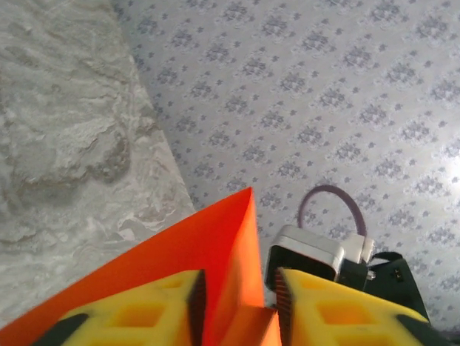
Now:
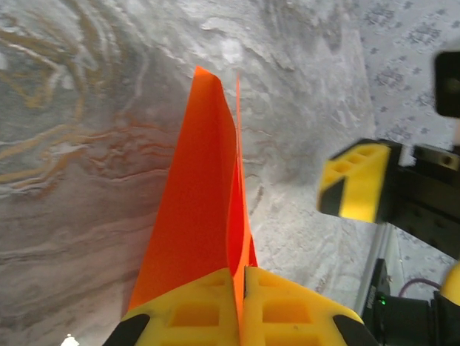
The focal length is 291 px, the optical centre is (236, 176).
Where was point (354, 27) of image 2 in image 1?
[158, 141]
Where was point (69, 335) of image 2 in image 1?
out of view
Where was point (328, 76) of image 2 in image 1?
[102, 209]
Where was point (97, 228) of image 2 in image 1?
out of view
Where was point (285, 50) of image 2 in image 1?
[22, 223]
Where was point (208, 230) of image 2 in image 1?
out of view
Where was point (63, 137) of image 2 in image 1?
out of view
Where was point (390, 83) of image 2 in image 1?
[205, 174]
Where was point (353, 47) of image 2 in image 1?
[153, 161]
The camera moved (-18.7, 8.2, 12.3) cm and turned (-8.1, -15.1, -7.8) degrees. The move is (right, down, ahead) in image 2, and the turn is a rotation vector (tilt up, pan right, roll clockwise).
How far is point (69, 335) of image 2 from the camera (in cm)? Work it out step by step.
Match in image 1: out of view, so can't triangulate
Depth by eye ≈ 8.7 cm
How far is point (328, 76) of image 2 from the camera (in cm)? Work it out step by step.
Match in image 1: (102, 209)
Lens distortion: small
Corrected for the turn = (102, 209) rotated by (8.1, 15.1, 7.8) degrees = (187, 155)
Shift in x = 187 - 328 = -141 px
Pixels from centre = 187 - 236 = -49 px
Depth = (focal length * move right - pixels from centre * move ahead) / shift = (291 * (-18.7) - (-49) * 12.3) / (-141) = (-5441.7 - (-602.7)) / (-141) = -4839 / (-141) = 34.3 cm
